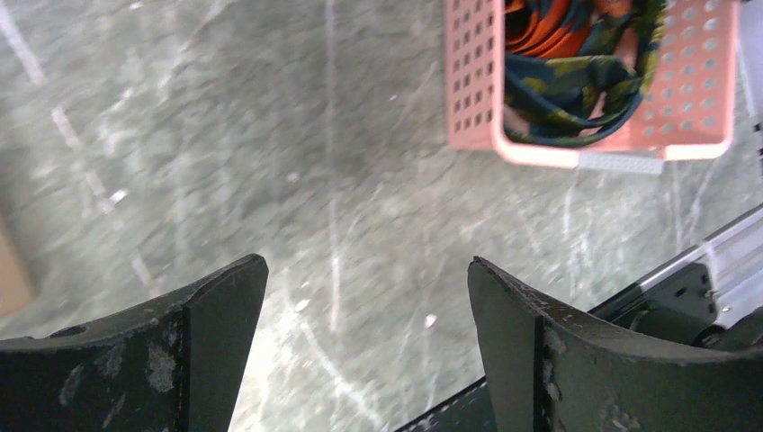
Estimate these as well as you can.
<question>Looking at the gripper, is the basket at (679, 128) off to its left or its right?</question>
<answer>Going by the photo, right.</answer>
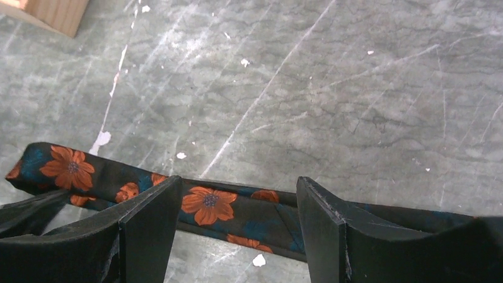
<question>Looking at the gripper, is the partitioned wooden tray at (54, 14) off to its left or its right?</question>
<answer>Going by the photo, left.</answer>
